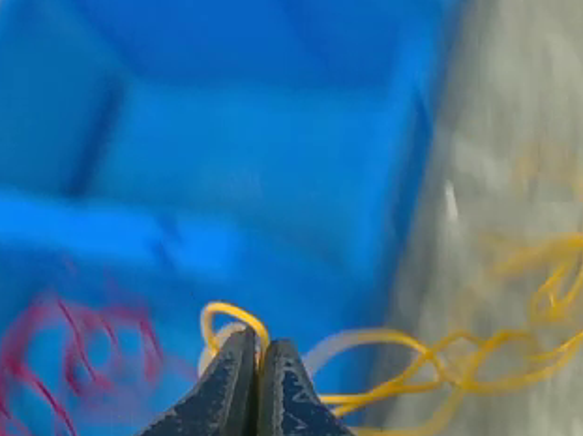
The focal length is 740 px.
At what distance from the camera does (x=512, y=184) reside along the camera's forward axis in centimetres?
36.8

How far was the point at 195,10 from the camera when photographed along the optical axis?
0.399 metres

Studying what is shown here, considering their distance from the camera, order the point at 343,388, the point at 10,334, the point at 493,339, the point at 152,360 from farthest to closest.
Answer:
the point at 10,334 → the point at 152,360 → the point at 493,339 → the point at 343,388

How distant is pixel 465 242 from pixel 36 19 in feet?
0.893

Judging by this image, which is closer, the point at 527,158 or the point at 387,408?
the point at 387,408

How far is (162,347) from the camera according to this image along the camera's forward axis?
0.400 m

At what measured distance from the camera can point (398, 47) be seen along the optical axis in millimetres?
377

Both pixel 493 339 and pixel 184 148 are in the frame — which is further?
pixel 184 148

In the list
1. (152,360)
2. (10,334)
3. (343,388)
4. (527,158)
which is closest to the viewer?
(343,388)

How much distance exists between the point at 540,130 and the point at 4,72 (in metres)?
0.290

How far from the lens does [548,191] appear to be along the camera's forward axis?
35.9 centimetres

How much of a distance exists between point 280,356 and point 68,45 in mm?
372

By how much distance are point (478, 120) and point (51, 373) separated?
0.913 ft

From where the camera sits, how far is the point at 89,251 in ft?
1.010

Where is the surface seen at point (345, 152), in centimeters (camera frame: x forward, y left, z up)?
(41.0, -3.0, 3.6)

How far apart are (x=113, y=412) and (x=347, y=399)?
146 mm

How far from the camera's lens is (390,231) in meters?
0.339

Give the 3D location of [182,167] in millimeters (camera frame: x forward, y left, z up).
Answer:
(449, 66, 30)

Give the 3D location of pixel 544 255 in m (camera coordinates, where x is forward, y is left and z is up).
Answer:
(0.346, -0.120, -0.018)

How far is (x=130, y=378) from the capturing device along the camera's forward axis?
1.311 ft

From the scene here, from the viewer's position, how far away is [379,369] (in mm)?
353

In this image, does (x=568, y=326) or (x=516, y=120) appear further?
(x=516, y=120)

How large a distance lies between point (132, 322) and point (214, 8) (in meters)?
0.178
